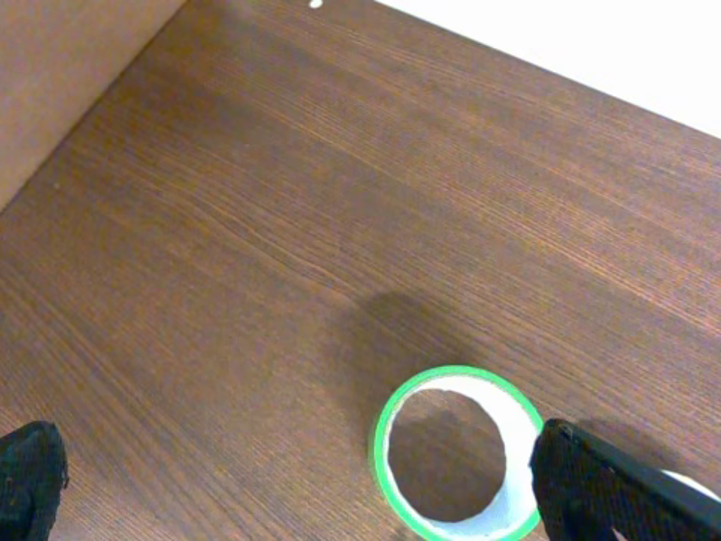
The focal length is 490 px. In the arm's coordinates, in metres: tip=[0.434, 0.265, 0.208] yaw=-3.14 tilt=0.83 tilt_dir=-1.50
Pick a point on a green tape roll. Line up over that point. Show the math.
Green tape roll: at (508, 517)
Going straight down, the gripper lands at: (324, 455)
Error right in the image ≈ 0.095 m
Error up in the image ≈ -0.029 m
Image right, in the arm's axes = (cos(yaw), sin(yaw)) = (cos(-3.14), sin(-3.14)) = (-1.000, -0.002)
Image up, in the arm's axes = (-sin(yaw), cos(yaw)) = (0.002, -1.000)
Move = error right × image right + error up × image up = 0.095 × (-1.000, -0.002) + (-0.029) × (0.002, -1.000) = (-0.095, 0.029) m
New position = tip + move = (0.434, 0.265) + (-0.095, 0.029) = (0.339, 0.294) m
Length of the move = √((-0.095)² + 0.029²) = 0.099 m
Already lined up (within 0.02 m)? 0.099 ≥ 0.02, so no
